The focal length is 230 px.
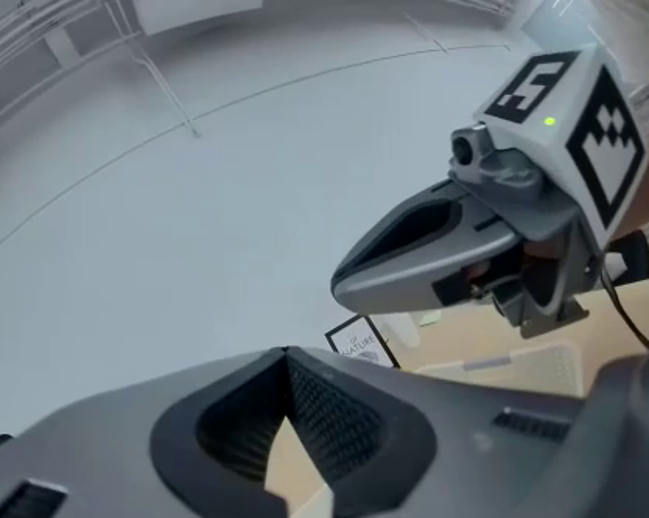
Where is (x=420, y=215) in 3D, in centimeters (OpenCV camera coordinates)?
(6.3, -2.7, 14.9)

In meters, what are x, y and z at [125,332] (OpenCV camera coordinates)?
(-0.818, 0.339, 0.763)

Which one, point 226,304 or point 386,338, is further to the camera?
point 226,304

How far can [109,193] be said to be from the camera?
32.25 inches

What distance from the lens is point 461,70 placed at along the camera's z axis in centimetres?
181.3

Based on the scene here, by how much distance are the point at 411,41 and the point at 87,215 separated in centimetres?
294.3

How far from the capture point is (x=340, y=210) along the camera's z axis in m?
1.127

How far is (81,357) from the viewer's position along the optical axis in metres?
0.673

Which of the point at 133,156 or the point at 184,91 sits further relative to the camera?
the point at 184,91

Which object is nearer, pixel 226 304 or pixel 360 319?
pixel 360 319

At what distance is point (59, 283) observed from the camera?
68.1 centimetres

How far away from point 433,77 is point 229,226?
6.764 ft

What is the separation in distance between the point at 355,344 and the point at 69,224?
4.578 ft

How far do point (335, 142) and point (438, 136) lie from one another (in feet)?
2.560

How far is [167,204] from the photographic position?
0.901 meters

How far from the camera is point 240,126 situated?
1.071m

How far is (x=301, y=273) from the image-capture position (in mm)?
1021

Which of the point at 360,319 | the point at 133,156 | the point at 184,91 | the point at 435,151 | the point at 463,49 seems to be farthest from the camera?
the point at 463,49

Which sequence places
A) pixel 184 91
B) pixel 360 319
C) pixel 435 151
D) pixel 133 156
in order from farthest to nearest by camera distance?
pixel 435 151, pixel 184 91, pixel 133 156, pixel 360 319

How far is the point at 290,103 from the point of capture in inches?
46.58

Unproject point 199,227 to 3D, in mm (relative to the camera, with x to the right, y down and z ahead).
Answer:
(-542, -131, 928)

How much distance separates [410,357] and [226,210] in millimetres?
918

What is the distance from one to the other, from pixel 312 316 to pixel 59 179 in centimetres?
152.1
